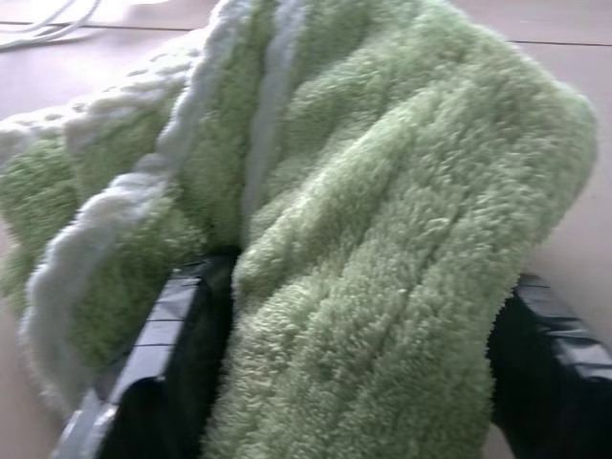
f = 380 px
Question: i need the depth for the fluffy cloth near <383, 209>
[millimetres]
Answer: 67mm

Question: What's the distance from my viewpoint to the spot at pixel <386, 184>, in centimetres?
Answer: 6.8cm

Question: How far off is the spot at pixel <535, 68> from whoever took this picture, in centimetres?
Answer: 6.7cm

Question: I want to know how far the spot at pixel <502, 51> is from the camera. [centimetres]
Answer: 6.9cm

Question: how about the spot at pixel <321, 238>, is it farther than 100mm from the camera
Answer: no

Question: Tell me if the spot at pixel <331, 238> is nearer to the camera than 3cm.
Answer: no

